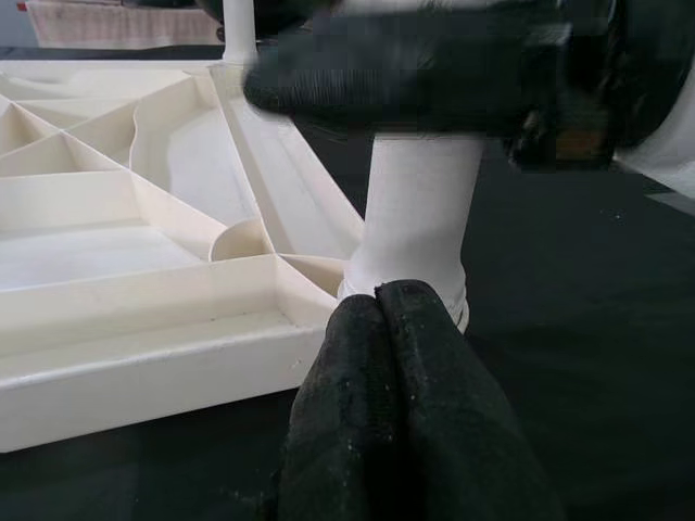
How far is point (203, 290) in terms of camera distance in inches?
7.42

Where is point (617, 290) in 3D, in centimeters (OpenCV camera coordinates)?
(15.9, 1.9, 26.1)

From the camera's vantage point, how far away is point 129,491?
0.476 feet

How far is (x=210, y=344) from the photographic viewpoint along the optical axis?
0.155m

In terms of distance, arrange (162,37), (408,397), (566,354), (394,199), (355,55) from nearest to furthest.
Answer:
(408,397), (355,55), (394,199), (566,354), (162,37)

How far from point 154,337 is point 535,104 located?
166mm

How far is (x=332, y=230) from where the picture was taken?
0.845 feet

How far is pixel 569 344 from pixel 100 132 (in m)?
0.350

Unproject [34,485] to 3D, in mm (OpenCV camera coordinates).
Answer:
(-102, 74, 145)

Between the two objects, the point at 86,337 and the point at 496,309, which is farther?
the point at 496,309

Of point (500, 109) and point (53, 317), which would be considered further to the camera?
point (53, 317)

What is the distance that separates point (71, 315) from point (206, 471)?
0.083 m

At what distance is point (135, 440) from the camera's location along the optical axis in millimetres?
161

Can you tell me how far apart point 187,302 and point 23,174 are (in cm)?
17.8

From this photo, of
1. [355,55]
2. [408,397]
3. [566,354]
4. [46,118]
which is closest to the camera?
[408,397]

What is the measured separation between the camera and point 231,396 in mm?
167

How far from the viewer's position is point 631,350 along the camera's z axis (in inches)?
8.64

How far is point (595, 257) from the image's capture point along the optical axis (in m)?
0.291

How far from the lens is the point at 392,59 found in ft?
0.294

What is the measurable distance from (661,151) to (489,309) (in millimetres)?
147

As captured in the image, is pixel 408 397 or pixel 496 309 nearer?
pixel 408 397

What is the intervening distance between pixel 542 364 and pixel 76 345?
0.669 ft

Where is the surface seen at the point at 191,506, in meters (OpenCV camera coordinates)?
(-0.050, 0.079, 0.142)
